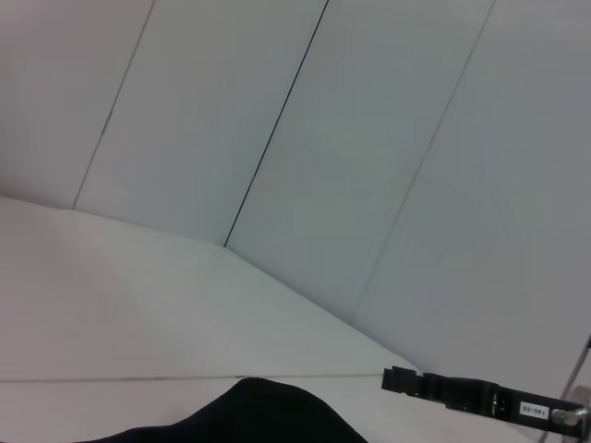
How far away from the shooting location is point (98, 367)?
1.607ft

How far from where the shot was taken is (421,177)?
1038 millimetres

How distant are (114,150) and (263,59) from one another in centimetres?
37.3

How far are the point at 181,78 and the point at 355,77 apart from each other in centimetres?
35.6

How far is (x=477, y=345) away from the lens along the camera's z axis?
0.923 meters

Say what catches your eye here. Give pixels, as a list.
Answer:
- black shirt (250,416)

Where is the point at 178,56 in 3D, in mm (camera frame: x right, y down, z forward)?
(-205, -314, 1052)

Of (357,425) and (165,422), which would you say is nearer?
(165,422)

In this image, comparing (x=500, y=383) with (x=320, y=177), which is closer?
(x=500, y=383)

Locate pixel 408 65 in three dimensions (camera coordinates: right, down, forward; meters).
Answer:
(0.232, -0.310, 1.099)

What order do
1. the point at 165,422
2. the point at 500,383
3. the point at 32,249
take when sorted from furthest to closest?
the point at 500,383 > the point at 32,249 > the point at 165,422

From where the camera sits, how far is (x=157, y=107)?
105.8cm

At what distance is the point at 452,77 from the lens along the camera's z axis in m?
1.040

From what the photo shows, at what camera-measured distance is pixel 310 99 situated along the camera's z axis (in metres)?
1.228

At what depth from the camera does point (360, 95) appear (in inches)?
45.35

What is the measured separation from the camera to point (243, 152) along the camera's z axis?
123.3 centimetres

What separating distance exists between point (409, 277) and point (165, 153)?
52.4 cm

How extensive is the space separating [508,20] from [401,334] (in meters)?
0.586
